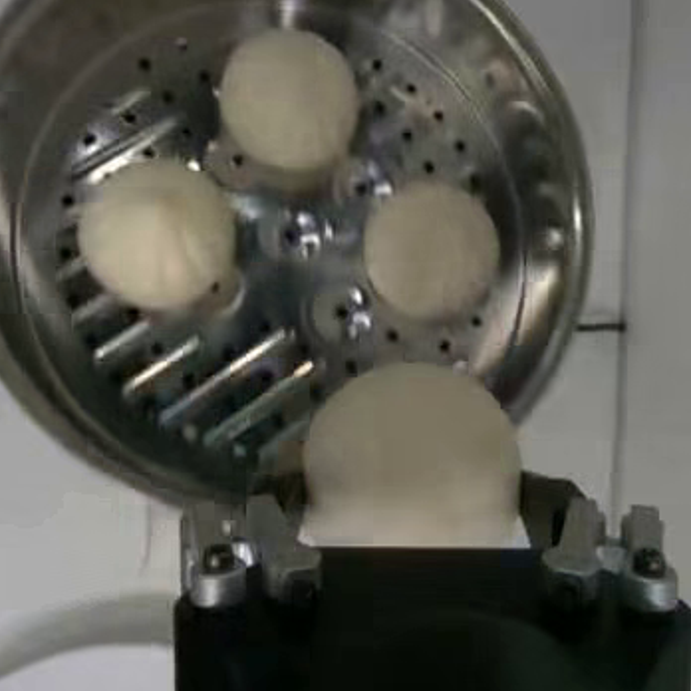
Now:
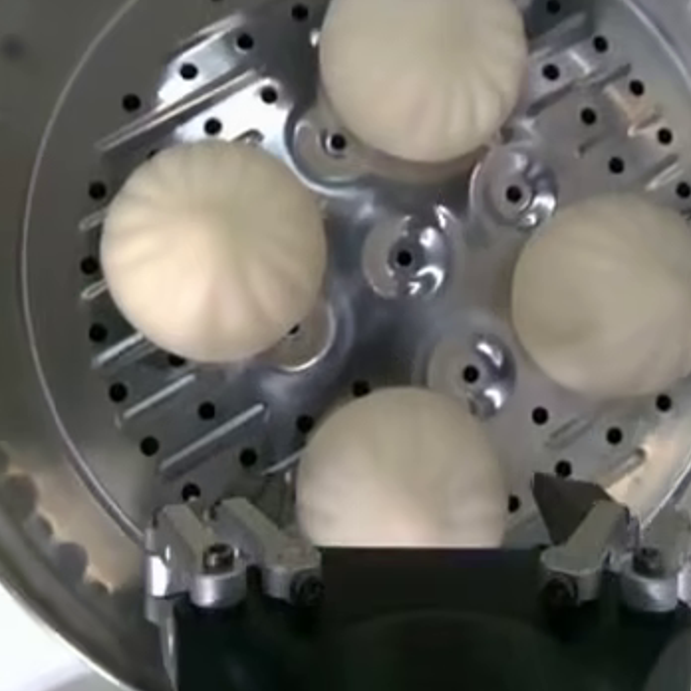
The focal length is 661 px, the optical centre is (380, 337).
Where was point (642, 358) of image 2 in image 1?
[448, 281]
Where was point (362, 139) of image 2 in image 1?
[254, 158]
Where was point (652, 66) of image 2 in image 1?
[446, 98]
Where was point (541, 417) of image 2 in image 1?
[393, 337]
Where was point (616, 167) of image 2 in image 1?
[429, 167]
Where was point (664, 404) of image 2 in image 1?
[476, 322]
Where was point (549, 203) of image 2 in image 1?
[386, 190]
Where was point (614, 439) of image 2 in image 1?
[445, 349]
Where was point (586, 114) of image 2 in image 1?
[405, 132]
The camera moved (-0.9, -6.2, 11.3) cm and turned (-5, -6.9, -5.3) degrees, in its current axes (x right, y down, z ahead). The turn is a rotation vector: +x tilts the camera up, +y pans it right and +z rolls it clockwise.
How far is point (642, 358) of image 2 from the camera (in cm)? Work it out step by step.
Match in image 1: (448, 281)
Lens distortion: small
With the camera's turn undone = (448, 281) rotated by (5, 6.9, 5.3) degrees = (539, 231)
Shift in y = 231 - 358 = -127 px
Pixels from centre = 231 - 337 = -106 px
Depth = (focal length * move down - pixels from centre * move ahead) / shift = (661 * (-6.2) - (-106) * 11.3) / (-127) = (-4098.2 - (-1197.8)) / (-127) = -2900.4 / (-127) = 22.8 cm
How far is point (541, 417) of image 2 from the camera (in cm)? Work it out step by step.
Match in image 1: (393, 337)
Lens distortion: small
With the camera's turn undone = (393, 337) rotated by (5, 6.9, 5.3) degrees = (476, 284)
Shift in y = 284 - 417 = -133 px
Pixels from centre = 284 - 337 = -53 px
Depth = (focal length * move down - pixels from centre * move ahead) / shift = (661 * (-6.2) - (-53) * 11.3) / (-133) = (-4098.2 - (-598.9)) / (-133) = -3499.3 / (-133) = 26.3 cm
